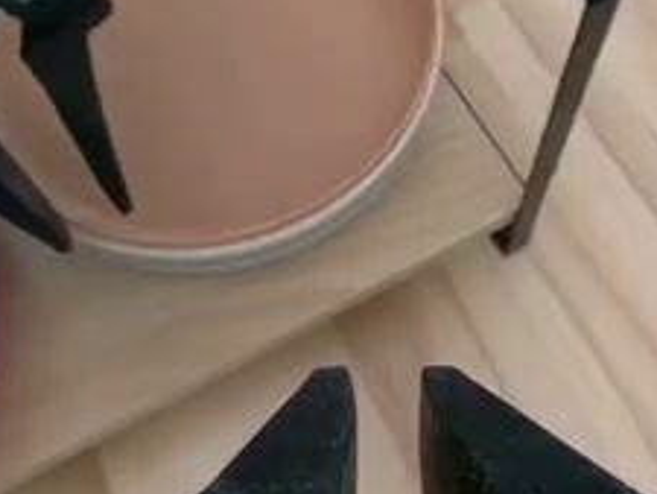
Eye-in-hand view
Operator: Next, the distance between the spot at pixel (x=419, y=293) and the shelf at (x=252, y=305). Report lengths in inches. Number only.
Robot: 3
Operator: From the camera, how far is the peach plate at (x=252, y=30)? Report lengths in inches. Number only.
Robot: 15
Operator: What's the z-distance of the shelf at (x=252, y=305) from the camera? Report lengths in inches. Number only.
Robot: 14
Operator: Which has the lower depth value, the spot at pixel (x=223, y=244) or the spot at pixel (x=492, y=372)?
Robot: spot at pixel (x=223, y=244)
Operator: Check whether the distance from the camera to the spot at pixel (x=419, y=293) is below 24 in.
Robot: Yes.
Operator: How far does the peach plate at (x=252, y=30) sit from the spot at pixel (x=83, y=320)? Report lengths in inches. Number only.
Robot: 5
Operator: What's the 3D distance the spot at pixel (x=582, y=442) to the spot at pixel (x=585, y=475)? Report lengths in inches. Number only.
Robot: 12
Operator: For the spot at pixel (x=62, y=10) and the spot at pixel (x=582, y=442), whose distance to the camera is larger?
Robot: spot at pixel (x=582, y=442)
